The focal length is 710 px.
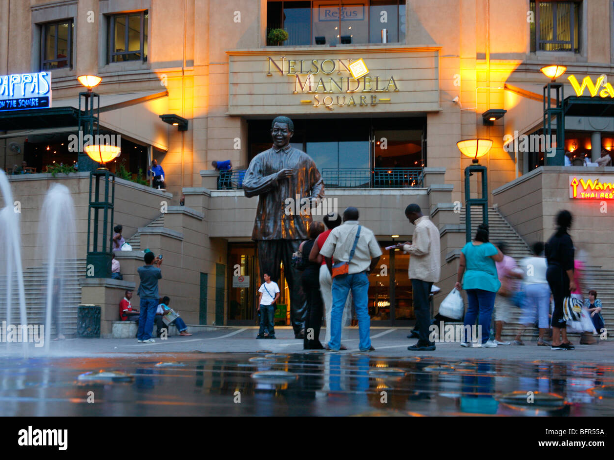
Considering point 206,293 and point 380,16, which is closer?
point 206,293

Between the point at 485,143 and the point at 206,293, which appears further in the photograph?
the point at 206,293

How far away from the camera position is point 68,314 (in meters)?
18.7

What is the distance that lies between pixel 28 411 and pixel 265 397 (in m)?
1.27

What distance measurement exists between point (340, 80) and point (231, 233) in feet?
26.0

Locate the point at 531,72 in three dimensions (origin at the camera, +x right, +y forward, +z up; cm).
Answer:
(900, 2857, 633)

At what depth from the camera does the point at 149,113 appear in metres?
28.8

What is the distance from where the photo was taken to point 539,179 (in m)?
21.1

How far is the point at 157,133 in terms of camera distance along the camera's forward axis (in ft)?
95.5

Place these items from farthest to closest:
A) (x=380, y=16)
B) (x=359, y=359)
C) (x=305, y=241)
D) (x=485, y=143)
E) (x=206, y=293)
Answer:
(x=380, y=16) → (x=206, y=293) → (x=485, y=143) → (x=305, y=241) → (x=359, y=359)

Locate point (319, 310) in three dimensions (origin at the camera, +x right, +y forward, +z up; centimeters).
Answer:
(16, 920, -105)

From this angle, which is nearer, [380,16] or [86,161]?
[86,161]

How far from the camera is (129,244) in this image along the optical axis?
2308 cm

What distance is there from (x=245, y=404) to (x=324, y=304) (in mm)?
7634

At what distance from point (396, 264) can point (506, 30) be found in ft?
34.8

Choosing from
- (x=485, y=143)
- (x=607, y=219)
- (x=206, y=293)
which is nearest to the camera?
(x=485, y=143)

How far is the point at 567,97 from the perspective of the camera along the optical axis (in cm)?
2351

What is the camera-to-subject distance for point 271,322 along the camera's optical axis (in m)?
15.2

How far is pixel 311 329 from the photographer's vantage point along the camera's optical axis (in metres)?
9.18

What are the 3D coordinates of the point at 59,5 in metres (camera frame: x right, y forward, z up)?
(-10.95, 31.61, 9.96)

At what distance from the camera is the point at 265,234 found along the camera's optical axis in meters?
9.93

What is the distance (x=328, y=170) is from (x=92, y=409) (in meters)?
25.8

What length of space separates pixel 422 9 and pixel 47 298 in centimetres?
1835
